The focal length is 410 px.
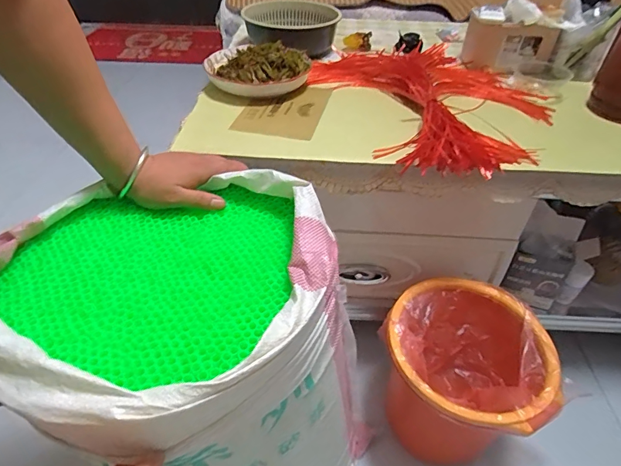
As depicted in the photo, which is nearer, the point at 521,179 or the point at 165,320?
the point at 165,320

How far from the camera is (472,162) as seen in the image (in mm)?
605

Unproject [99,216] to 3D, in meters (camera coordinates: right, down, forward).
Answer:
(-0.244, -0.019, 0.475)

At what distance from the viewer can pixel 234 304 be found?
0.384 metres

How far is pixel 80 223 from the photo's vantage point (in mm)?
467

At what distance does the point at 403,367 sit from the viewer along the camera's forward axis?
62.5 cm

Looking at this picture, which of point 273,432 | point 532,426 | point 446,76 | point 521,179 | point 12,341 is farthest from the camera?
point 446,76

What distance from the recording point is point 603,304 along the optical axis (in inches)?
34.84

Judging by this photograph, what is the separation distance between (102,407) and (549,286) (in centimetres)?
84.5

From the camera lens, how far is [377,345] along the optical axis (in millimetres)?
910

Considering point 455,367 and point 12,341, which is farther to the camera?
point 455,367

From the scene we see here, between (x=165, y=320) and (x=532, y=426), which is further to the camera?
(x=532, y=426)

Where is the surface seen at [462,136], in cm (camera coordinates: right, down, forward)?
(23.3, -14.8, 63.7)

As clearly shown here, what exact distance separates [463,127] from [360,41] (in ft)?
1.489

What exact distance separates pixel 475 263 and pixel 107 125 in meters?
0.670

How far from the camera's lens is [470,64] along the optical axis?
2.944ft

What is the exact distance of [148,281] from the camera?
40.1cm

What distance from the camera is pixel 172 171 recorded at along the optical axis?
1.552 ft

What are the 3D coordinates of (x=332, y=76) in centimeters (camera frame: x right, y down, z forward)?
(4.8, -33.9, 89.6)

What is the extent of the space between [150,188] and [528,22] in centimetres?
78.5

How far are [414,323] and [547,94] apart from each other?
20.81 inches

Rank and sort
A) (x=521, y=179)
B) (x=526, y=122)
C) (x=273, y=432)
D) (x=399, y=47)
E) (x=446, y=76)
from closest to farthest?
(x=273, y=432) < (x=521, y=179) < (x=526, y=122) < (x=446, y=76) < (x=399, y=47)

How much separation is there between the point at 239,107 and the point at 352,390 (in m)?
0.529
